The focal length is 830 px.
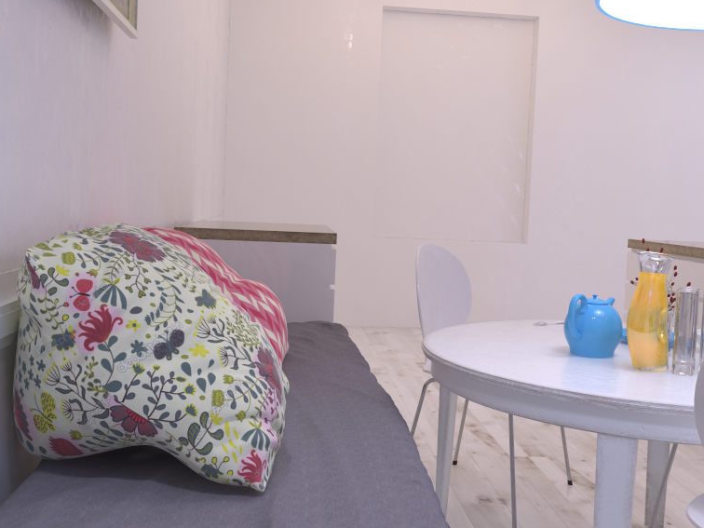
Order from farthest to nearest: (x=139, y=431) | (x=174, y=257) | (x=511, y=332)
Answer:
(x=511, y=332) > (x=174, y=257) > (x=139, y=431)

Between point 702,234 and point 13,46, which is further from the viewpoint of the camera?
point 702,234

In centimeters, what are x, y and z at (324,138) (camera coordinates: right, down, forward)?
(-21, -96, 632)

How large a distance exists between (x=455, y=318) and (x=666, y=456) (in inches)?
33.1

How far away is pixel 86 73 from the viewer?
78.6 inches

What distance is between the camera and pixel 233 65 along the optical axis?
623 centimetres

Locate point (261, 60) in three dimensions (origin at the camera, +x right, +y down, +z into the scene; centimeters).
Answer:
(-69, -154, 624)

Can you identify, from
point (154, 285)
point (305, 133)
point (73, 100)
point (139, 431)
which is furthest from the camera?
point (305, 133)

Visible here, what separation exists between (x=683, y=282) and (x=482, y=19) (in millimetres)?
3519

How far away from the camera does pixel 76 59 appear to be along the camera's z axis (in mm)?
1906

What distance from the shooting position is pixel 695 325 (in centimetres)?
178

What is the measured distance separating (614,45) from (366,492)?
5814 mm

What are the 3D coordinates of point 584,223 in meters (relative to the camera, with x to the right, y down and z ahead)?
(1.85, -0.33, 6.53)

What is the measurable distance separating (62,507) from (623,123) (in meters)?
6.00

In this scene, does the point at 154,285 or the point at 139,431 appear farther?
the point at 154,285

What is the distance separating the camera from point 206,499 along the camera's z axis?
1370mm

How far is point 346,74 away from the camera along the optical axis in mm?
6297

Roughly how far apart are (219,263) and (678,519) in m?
1.69

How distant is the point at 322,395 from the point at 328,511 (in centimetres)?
79

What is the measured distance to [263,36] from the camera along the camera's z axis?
623 centimetres

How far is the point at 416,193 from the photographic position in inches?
258

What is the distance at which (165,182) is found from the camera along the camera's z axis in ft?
10.9

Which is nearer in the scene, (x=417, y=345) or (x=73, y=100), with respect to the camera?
(x=73, y=100)
